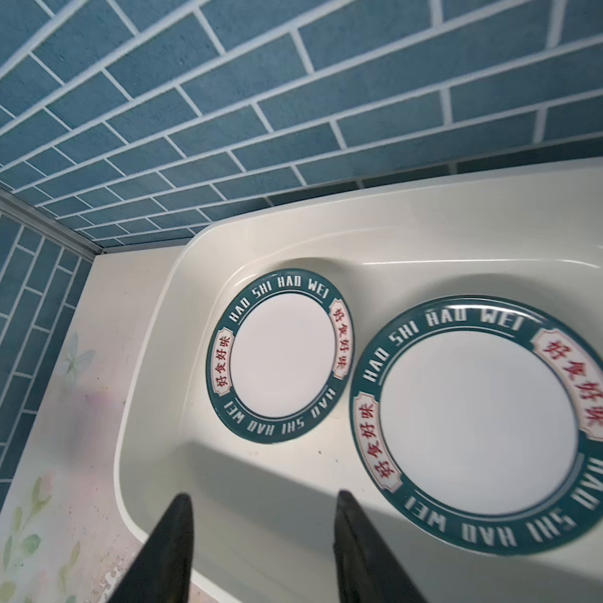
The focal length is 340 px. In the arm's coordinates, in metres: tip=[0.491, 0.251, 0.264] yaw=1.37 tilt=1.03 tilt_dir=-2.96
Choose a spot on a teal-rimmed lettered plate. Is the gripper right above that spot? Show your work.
Teal-rimmed lettered plate: at (488, 413)
Spot straight below the gripper: (407, 494)
Gap right in the picture: about 0.070 m
Gap up in the picture: about 0.054 m
Picture right, in the arm's axes = (cos(yaw), sin(yaw)) = (cos(1.37), sin(1.37)) = (0.199, 0.980)
Picture up, in the arm's axes = (-sin(yaw), cos(yaw)) = (-0.980, 0.199)
Move = gap right * picture right + gap up * picture up = 0.070 * (0.199, 0.980) + 0.054 * (-0.980, 0.199) = (-0.039, 0.079) m
Goal = tip + move = (0.491, 0.251) + (-0.039, 0.079) = (0.452, 0.330) m
Distance to move = sqrt((-0.039)^2 + 0.079^2) = 0.088 m
Lined up (within 0.02 m)? 0.088 >= 0.02, so no
